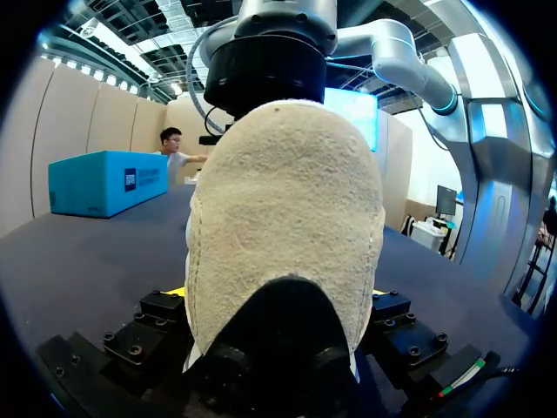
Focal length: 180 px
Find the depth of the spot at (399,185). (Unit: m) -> Looks like 2.350 m.
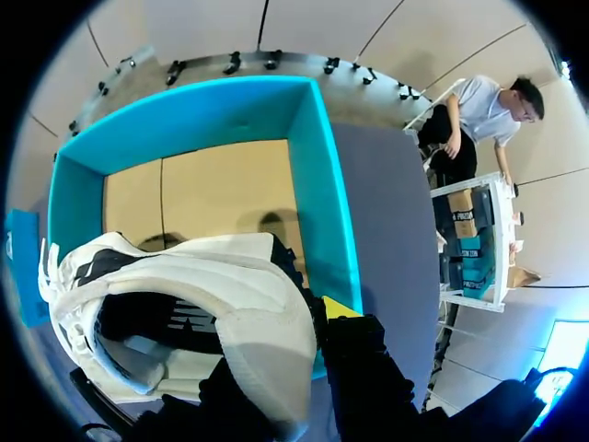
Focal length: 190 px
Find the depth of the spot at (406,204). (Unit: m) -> Looks like 0.359 m.
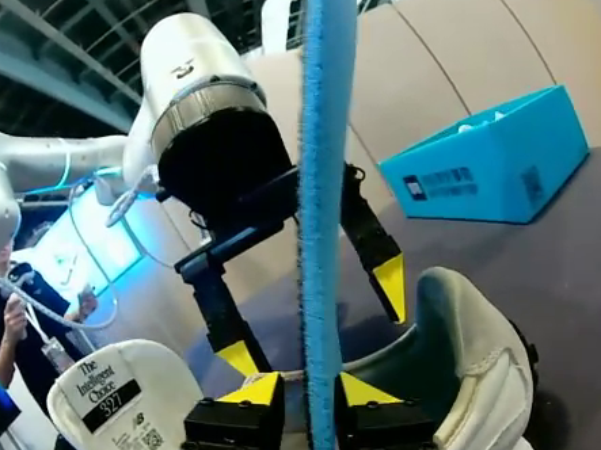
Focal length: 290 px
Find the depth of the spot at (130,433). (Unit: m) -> Looks like 0.089 m.
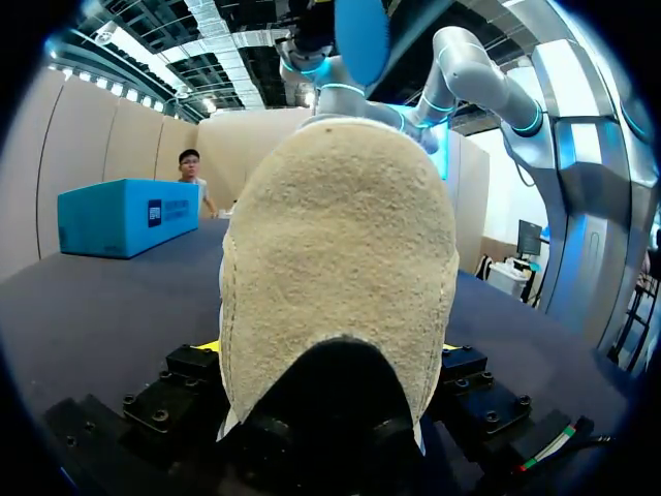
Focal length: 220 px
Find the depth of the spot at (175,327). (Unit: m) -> Looks like 0.143 m.
